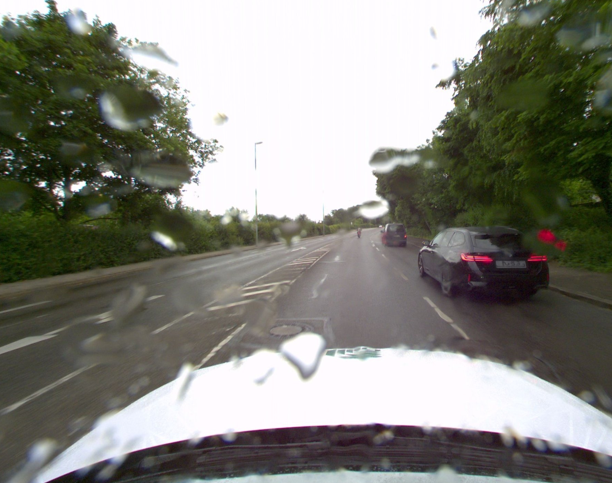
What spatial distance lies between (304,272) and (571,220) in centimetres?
1188

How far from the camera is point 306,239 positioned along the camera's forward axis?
172 feet

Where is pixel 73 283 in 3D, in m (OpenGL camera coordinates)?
(-7.69, -1.36, -12.49)

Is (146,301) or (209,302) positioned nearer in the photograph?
(209,302)

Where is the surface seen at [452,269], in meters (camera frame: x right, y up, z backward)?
(2.98, -0.55, -6.41)

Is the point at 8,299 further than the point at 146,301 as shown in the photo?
Yes

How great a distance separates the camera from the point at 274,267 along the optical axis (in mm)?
13706

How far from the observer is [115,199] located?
19282 mm

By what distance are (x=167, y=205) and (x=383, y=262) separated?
17993mm

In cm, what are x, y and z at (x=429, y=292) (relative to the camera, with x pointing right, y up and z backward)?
(290, -117, -750)

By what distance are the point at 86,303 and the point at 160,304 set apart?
88.9 inches

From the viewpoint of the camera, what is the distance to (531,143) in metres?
8.99

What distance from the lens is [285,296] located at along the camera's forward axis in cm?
760

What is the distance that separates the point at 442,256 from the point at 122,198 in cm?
1841

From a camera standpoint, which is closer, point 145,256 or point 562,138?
point 562,138

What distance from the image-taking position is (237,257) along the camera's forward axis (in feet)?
67.5

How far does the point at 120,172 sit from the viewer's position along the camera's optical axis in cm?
1854

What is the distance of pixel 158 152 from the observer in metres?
18.6

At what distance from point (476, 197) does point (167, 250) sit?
18.9m

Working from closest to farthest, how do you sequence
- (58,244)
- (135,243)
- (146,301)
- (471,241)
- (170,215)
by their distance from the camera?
(471,241) < (146,301) < (58,244) < (135,243) < (170,215)

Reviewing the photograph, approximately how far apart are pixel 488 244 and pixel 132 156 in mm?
15706

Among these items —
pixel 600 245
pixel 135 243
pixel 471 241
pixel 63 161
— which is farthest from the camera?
pixel 135 243

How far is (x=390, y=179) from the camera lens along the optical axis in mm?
33761
